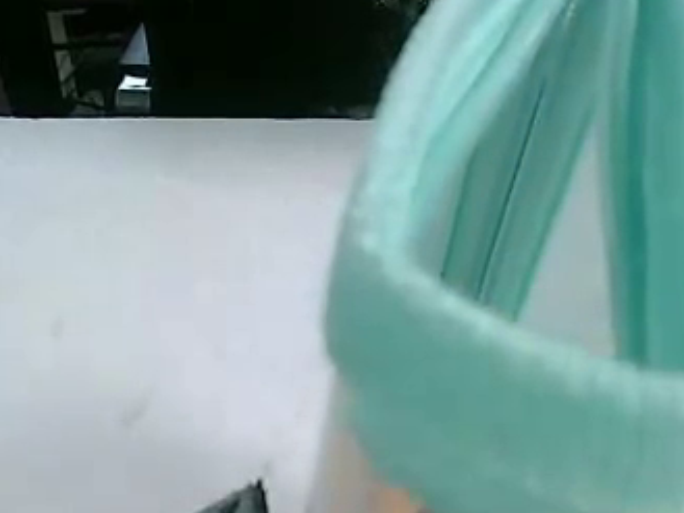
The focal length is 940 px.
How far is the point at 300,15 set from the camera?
61.9 cm

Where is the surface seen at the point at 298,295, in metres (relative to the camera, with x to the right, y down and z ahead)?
(-0.018, 0.016, 0.387)

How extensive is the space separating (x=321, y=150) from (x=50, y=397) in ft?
0.66

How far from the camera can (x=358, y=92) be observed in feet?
2.14

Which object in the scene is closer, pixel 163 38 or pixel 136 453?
pixel 136 453

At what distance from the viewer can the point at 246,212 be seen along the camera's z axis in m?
0.43

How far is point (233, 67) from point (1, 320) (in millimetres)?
335

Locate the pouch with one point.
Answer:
[545,385]

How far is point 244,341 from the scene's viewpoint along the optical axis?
36.4cm

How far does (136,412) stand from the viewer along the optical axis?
331 millimetres

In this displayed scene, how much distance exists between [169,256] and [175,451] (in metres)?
0.11

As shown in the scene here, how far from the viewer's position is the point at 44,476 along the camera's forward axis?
0.31 meters

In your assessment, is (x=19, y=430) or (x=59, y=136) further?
(x=59, y=136)

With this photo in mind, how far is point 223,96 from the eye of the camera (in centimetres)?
67.6

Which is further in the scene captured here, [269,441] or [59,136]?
[59,136]

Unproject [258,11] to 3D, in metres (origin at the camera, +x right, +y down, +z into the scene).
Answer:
(-0.054, -0.158, 0.620)

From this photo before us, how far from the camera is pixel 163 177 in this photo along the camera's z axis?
1.482ft

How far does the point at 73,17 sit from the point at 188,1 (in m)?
1.08
